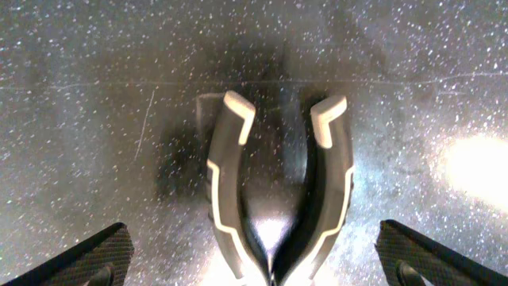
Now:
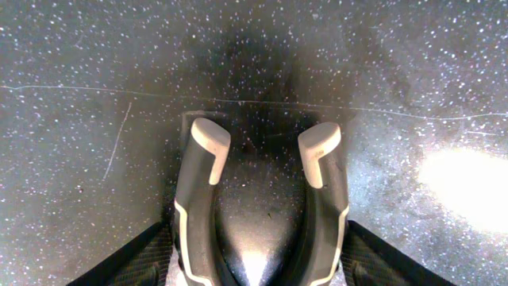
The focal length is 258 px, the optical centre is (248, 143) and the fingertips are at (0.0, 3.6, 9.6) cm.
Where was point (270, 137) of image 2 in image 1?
[270, 111]
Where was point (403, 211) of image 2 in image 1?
[393, 168]
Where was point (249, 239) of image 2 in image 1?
[260, 203]
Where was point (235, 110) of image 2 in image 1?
[239, 90]
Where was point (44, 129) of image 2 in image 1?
[86, 120]
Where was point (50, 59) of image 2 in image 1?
[88, 62]
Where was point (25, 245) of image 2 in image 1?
[75, 221]
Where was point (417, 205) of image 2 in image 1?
[405, 162]
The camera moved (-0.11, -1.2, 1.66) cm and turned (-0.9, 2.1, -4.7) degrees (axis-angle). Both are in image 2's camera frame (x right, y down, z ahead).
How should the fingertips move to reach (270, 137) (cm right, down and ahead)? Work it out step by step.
Same point in image 1: (270, 111)
Lens distortion: small
Without the rotation = (270, 111) rotated by (0.9, -2.1, 4.7) degrees = (263, 108)
Disparity in y = 108 − 137 = -29 px
Pixels from centre = 108 − 143 = -35 px
Depth = (focal length × move down − pixels from centre × move ahead) / disparity = (258 × (-1.2) − (-35) × 1.66) / (-29) = (-309.6 − (-58.1)) / (-29) = -251.5 / (-29) = 8.7 cm
Right of the camera = (x − centre x) × depth / focal length = (270 − 248) × 8.7 / 258 = 0.7 cm
Down from the camera = (y − centre y) × depth / focal length = (137 − 143) × 8.7 / 258 = -0.2 cm
Offset = (right, down, depth) − fingertips = (0.7, -0.2, 8.7) − (0.0, 3.6, 9.6) = (0.7, -3.8, -0.9) cm
Is that point where the fingertips would close? no
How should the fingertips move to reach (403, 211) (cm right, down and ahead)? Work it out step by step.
Same point in image 1: (393, 168)
Lens distortion: small
Without the rotation = (393, 168) rotated by (0.9, -2.1, 4.7) degrees = (378, 175)
Disparity in y = 175 − 211 = -36 px
Pixels from centre = 175 − 143 = 32 px
Depth = (focal length × move down − pixels from centre × move ahead) / disparity = (258 × (-1.2) − 32 × 1.66) / (-36) = (-309.6 − 53.12) / (-36) = -362.72 / (-36) = 10.1 cm
Right of the camera = (x − centre x) × depth / focal length = (403 − 248) × 10.1 / 258 = 6.1 cm
Down from the camera = (y − centre y) × depth / focal length = (211 − 143) × 10.1 / 258 = 2.7 cm
Offset = (right, down, depth) − fingertips = (6.1, 2.7, 10.1) − (0.0, 3.6, 9.6) = (6.1, -0.9, 0.5) cm
Is that point where the fingertips would close? no
